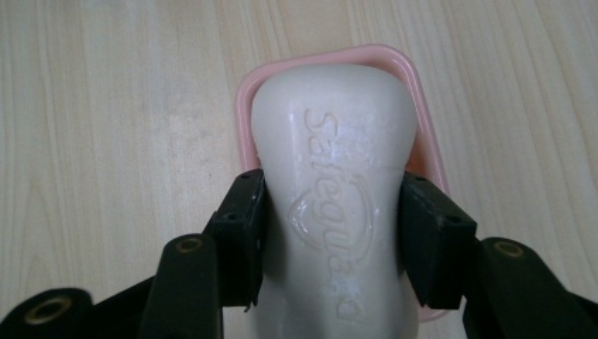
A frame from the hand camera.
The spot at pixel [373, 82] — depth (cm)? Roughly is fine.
8cm.

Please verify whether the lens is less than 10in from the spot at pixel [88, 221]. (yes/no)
Yes.

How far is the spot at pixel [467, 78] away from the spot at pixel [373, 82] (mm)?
121mm.

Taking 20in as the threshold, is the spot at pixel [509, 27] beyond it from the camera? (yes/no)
No.

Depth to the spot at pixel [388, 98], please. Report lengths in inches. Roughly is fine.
3in.

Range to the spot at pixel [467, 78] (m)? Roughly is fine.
0.17m.

